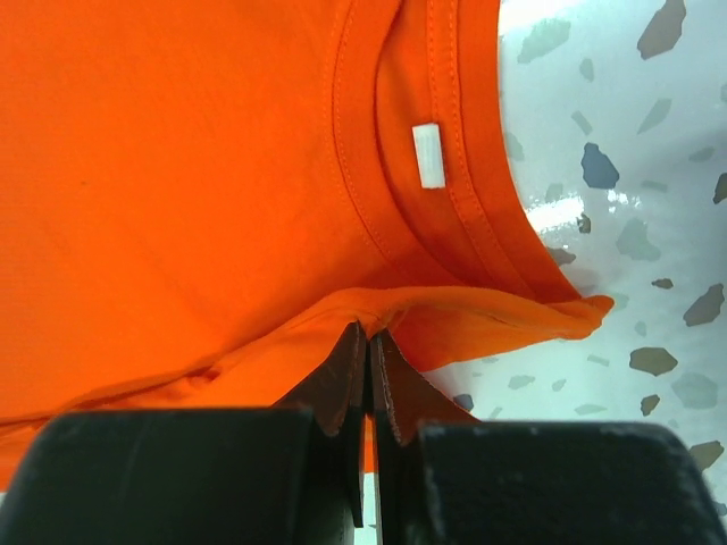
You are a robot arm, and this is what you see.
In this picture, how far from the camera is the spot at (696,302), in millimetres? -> The camera is 201 millimetres from the spot at (696,302).
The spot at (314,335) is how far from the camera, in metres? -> I'd estimate 0.226 metres.
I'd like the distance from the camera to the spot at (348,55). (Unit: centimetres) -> About 18.8 centimetres.
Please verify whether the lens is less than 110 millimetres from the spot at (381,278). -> No.
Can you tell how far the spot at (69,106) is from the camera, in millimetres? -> I'd estimate 219 millimetres.
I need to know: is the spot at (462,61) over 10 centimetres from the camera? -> Yes.
